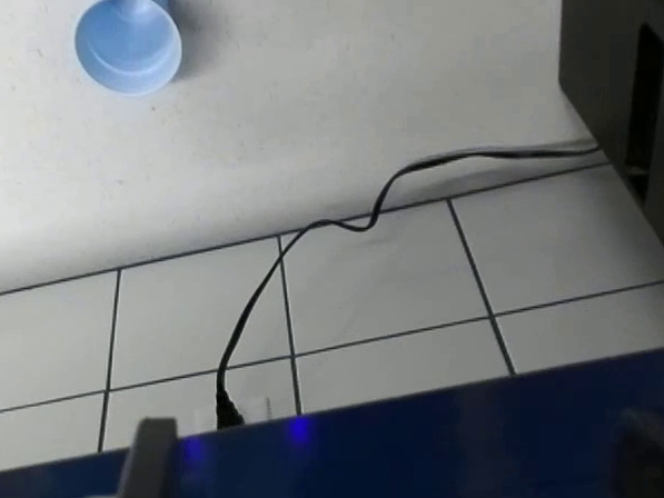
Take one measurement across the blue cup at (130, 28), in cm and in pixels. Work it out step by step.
Real size ≈ 8.8 cm
Endpoints: (76, 28), (177, 28)
Size in pixels = 177 - 76 = 101 px
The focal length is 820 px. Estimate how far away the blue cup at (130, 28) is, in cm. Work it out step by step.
Depth = focal length * real size / size in pixels = 820 * 8.8 / 101 = 71.4 cm
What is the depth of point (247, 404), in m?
0.803
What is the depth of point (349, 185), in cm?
91.8
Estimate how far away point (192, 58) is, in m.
0.809
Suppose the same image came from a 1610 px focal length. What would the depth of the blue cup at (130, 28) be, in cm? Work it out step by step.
Depth = focal length * real size / size in pixels = 1610 * 8.8 / 101 = 140.3 cm
